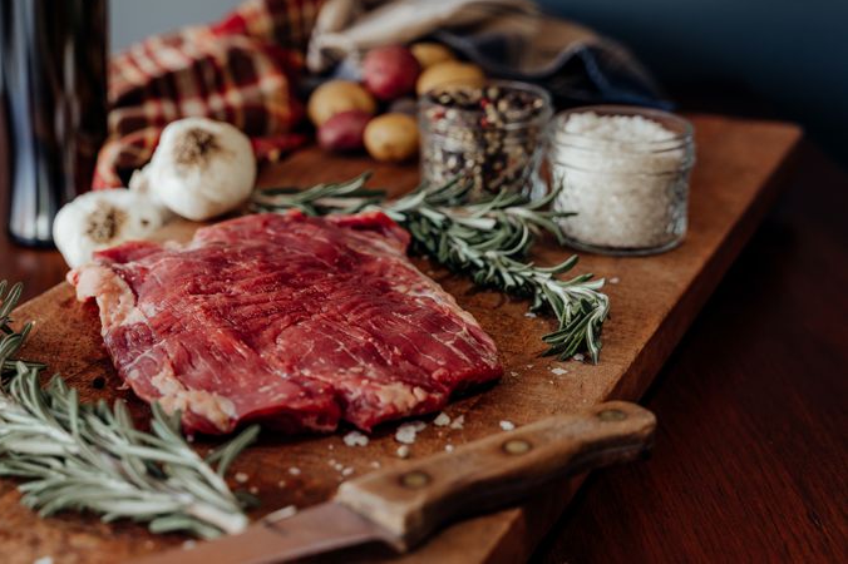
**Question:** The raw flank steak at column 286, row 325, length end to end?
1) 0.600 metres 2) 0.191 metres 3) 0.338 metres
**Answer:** 2

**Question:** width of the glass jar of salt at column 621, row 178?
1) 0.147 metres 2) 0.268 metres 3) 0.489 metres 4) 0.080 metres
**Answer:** 4

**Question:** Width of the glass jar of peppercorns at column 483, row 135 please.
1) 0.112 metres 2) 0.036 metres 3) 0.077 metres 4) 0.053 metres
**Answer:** 3

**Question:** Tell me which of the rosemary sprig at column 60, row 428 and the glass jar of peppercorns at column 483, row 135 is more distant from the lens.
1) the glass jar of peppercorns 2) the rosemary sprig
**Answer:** 1

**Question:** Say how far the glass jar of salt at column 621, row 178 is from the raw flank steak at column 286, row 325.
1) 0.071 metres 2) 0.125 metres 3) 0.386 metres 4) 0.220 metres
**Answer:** 4

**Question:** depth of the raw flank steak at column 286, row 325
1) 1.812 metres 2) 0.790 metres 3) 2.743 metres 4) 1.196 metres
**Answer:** 2

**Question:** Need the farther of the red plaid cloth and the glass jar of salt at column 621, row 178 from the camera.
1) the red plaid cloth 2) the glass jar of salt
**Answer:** 1

